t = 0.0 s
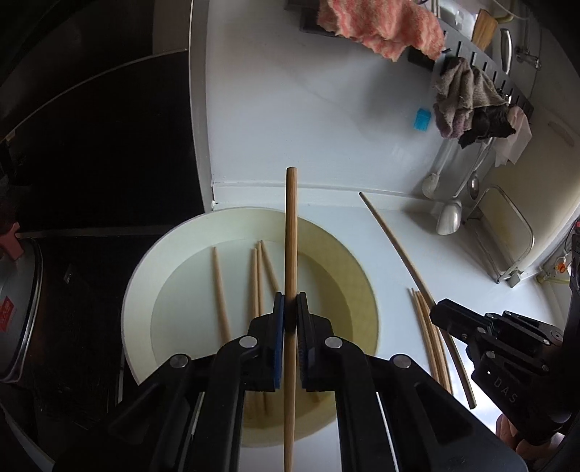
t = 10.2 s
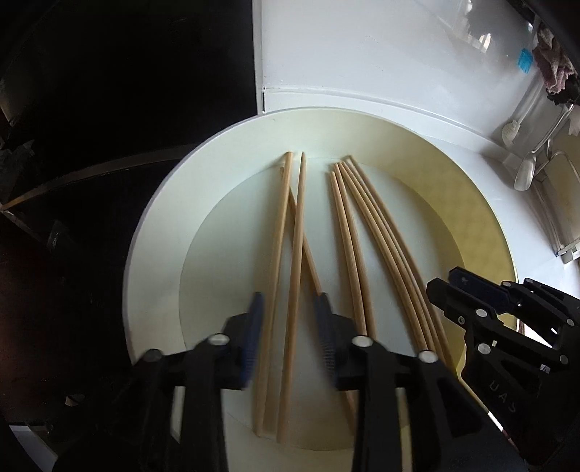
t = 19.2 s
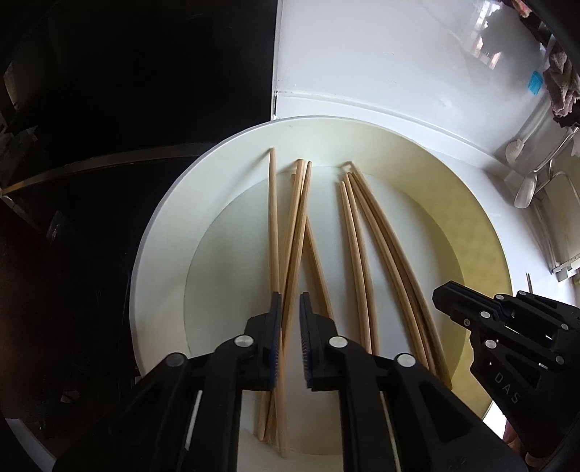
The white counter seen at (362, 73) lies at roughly 219 mm from the camera.
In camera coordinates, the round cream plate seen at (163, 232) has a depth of 124 mm.
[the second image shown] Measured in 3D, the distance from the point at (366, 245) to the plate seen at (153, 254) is 162 mm.
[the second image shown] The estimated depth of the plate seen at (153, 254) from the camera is 126 mm.
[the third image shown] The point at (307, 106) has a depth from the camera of 267 mm.
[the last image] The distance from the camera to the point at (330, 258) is 176 mm.
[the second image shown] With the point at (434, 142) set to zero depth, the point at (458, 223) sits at -115 mm.
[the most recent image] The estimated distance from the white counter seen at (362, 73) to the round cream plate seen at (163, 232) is 295 mm.
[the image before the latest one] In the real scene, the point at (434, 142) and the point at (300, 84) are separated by 241 mm, point to point.
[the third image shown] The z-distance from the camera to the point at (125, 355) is 140 mm.
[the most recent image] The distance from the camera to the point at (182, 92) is 171 mm.
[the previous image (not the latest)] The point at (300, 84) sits 250 mm from the camera.
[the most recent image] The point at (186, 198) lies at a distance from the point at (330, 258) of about 117 mm.
